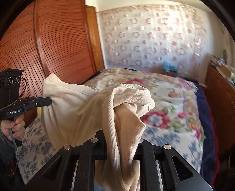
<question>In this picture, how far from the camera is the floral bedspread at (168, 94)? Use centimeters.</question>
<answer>Depth: 88.2 centimeters.</answer>
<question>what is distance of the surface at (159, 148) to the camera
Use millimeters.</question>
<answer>Maybe 68 millimeters.</answer>
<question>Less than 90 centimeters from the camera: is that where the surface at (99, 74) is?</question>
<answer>no</answer>
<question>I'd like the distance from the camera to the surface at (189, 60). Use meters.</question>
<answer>1.195 meters.</answer>
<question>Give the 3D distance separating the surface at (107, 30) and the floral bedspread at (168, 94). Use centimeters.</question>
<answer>Around 181.9 centimeters.</answer>
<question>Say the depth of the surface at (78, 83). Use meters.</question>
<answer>About 1.112 meters.</answer>
